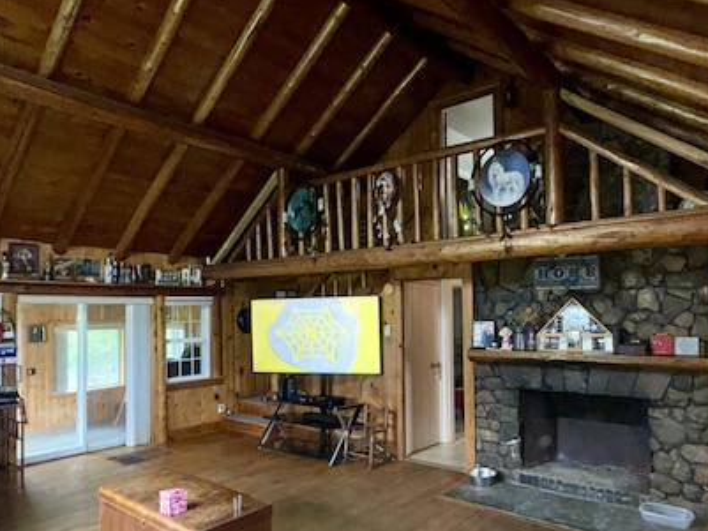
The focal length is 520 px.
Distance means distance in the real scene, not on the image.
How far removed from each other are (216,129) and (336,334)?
99.1 inches

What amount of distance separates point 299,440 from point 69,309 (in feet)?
12.2

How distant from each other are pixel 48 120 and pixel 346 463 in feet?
14.4

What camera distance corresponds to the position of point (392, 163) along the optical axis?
17.3 feet

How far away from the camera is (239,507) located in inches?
116

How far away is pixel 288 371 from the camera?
640cm

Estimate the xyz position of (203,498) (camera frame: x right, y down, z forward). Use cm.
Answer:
(-91, 143, 311)

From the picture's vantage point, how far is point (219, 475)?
208 inches

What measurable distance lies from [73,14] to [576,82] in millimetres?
3860

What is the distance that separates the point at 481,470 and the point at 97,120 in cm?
478

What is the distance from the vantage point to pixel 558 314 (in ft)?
14.9

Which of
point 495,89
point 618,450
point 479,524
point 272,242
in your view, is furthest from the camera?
point 272,242

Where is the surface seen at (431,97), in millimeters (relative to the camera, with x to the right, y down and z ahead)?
(940, -1961, 6223)

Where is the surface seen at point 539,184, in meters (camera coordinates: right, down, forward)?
(1.57, -0.67, 4.31)

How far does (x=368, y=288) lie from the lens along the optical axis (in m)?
6.38

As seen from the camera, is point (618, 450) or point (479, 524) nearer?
point (479, 524)

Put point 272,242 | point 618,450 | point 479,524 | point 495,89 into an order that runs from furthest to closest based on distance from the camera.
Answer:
point 272,242, point 495,89, point 618,450, point 479,524

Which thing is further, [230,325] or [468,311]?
[230,325]

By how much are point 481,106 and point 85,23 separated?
3950mm

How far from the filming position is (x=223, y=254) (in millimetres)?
7308

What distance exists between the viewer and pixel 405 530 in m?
3.80

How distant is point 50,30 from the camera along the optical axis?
163 inches
